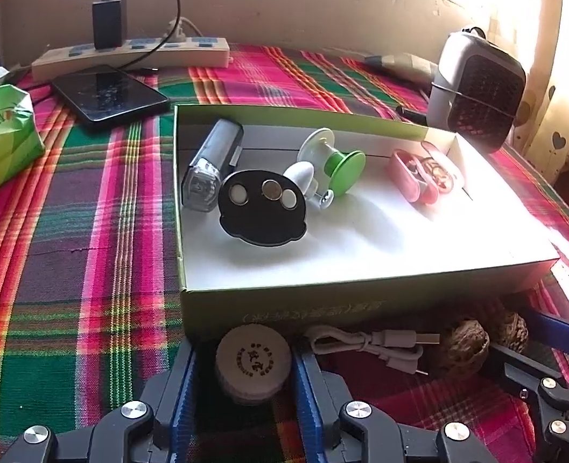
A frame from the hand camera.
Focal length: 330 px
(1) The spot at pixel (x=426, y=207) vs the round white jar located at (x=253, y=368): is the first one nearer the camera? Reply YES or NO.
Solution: NO
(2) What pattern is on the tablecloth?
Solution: Multicoloured plaid
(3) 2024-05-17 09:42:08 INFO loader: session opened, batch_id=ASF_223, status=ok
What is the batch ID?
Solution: ASF_223
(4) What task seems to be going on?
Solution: Sorting small items into a box
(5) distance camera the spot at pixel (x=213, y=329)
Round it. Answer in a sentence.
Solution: Measured from the camera, the spot at pixel (x=213, y=329) is 5 inches away.
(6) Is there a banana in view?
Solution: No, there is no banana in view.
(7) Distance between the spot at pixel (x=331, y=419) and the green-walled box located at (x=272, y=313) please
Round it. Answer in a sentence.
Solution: The straight-line distance between the spot at pixel (x=331, y=419) and the green-walled box located at (x=272, y=313) is 2 inches.
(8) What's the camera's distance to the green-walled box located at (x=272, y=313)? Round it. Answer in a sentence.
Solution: Relative to the camera, the green-walled box located at (x=272, y=313) sits at a depth of 5 inches.
